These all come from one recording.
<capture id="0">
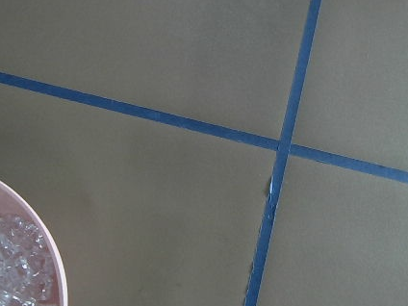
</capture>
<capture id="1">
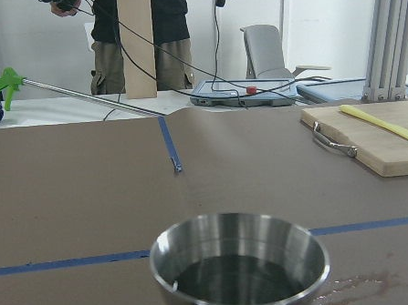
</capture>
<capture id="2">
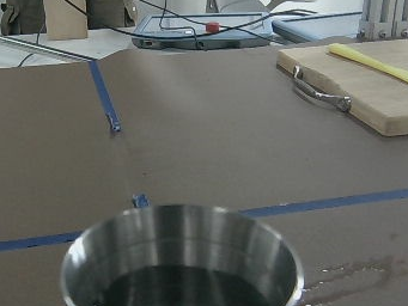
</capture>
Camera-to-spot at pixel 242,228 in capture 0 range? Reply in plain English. Looking through the camera, the spot at pixel 242,228 in capture 0 is about 0.393 meters away.
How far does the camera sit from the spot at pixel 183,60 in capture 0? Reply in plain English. The scene depth at the spot at pixel 183,60 in capture 0 is 0.419 meters.
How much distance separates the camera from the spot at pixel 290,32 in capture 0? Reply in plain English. Measured from the camera, the spot at pixel 290,32 in capture 0 is 0.430 meters away.
